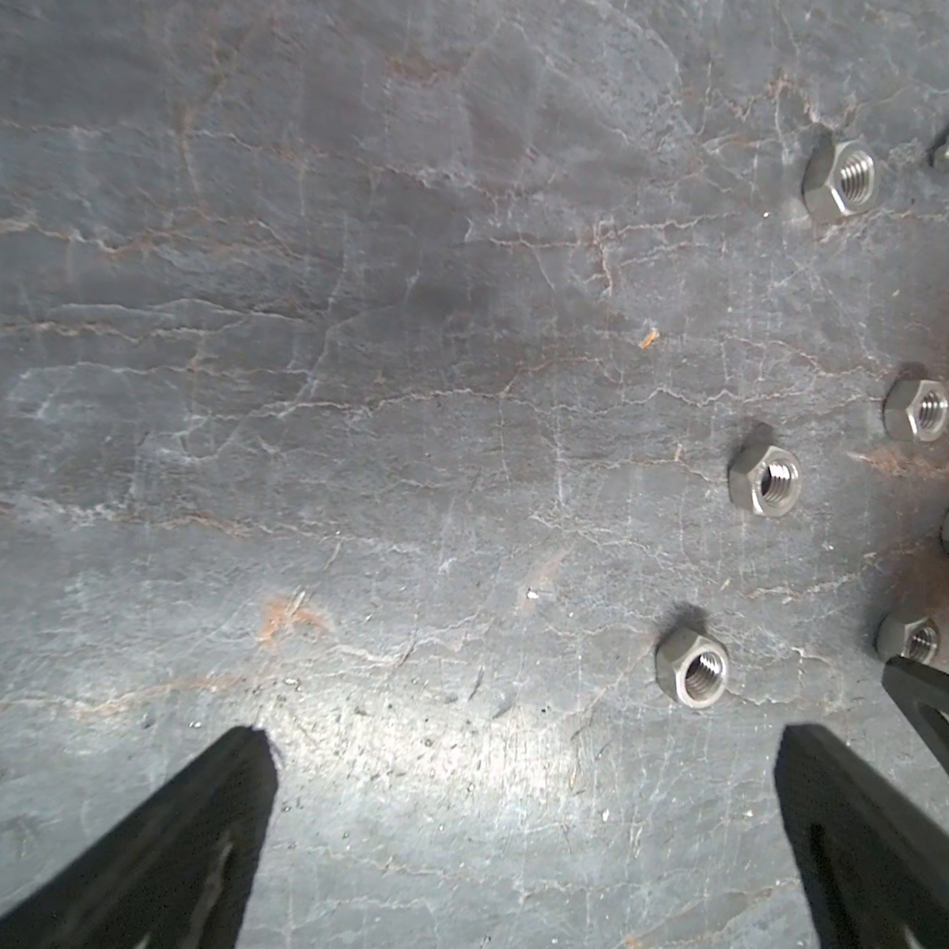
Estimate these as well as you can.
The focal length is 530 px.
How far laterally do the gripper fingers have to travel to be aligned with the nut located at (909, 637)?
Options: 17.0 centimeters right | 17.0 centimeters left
17.0 centimeters right
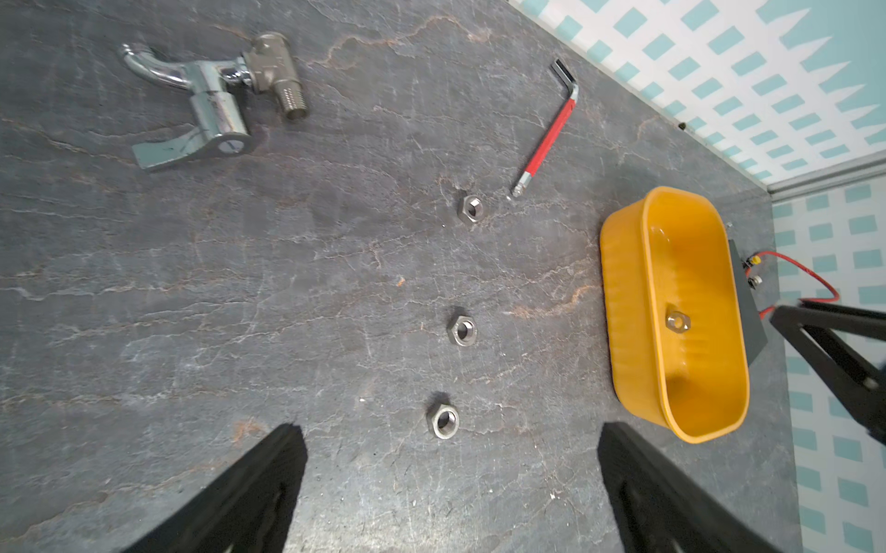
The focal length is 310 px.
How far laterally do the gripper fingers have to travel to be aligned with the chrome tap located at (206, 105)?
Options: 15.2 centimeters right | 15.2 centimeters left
15.2 centimeters left
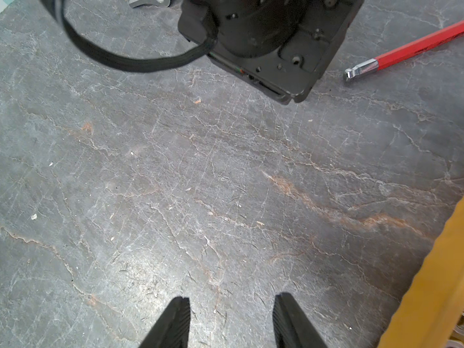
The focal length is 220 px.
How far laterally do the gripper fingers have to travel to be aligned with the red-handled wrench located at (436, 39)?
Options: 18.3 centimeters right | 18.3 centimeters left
18.3 centimeters right
